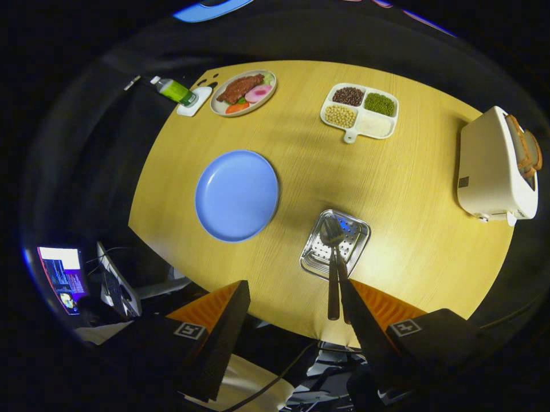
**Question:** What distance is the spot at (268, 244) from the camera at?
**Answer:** About 357 millimeters.

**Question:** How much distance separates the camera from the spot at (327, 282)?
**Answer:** About 312 millimeters.

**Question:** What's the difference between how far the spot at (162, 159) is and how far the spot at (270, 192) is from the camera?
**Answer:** About 153 millimeters.

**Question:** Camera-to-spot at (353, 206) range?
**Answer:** About 310 millimeters.

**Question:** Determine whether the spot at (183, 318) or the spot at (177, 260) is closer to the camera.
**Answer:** The spot at (183, 318).

